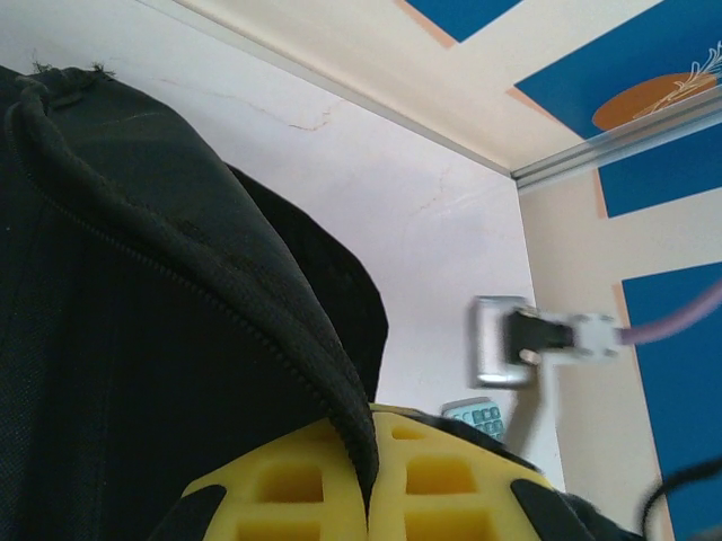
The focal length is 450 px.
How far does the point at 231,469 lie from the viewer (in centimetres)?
6.8

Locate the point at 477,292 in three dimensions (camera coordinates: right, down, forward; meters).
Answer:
(0.174, 0.034, 0.666)

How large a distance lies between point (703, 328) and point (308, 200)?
62.3 centimetres

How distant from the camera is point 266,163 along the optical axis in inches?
17.83

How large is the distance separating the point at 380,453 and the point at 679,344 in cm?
78.5

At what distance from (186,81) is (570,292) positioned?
706 millimetres

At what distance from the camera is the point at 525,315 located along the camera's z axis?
0.188m

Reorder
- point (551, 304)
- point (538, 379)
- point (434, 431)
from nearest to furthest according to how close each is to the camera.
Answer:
point (434, 431) < point (538, 379) < point (551, 304)

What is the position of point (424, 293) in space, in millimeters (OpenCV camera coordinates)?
(82, 31, 580)

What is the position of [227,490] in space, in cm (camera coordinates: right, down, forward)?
(-1.9, 3.1, 6.2)

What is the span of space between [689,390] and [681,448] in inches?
3.43

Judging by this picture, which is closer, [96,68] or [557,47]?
[96,68]

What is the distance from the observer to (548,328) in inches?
7.33

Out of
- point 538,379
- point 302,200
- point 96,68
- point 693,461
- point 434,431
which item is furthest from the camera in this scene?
point 693,461

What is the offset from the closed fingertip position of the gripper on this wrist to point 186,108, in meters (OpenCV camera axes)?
(-0.162, -0.182, 0.310)

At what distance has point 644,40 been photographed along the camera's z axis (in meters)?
0.546

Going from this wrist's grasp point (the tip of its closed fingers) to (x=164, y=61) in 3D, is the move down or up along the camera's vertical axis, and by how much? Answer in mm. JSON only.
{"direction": "up", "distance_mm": 224}

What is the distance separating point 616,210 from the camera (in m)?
0.769

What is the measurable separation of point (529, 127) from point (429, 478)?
0.753 meters

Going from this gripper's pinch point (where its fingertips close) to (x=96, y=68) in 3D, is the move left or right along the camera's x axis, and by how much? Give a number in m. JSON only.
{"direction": "left", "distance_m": 0.218}

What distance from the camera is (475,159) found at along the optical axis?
2.523 ft

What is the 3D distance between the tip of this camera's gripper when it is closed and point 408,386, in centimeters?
44.2

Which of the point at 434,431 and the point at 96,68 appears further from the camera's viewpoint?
the point at 96,68

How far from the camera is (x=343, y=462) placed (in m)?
0.070

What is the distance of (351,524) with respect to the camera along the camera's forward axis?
0.056 meters

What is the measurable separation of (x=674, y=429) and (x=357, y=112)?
666 mm

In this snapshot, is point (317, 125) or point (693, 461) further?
point (693, 461)
